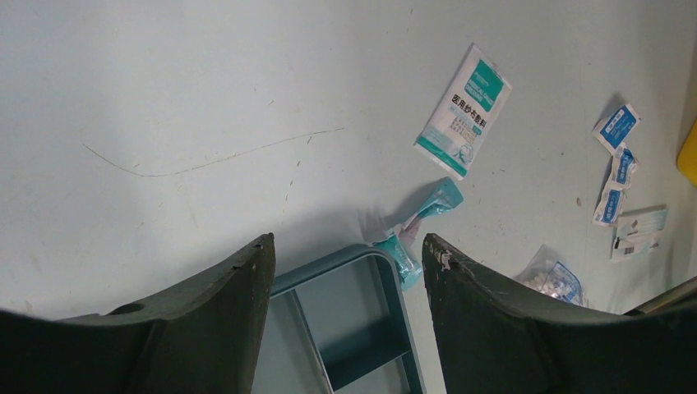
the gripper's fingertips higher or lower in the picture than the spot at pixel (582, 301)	higher
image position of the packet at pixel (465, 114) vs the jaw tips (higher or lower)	higher
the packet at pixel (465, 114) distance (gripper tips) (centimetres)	21
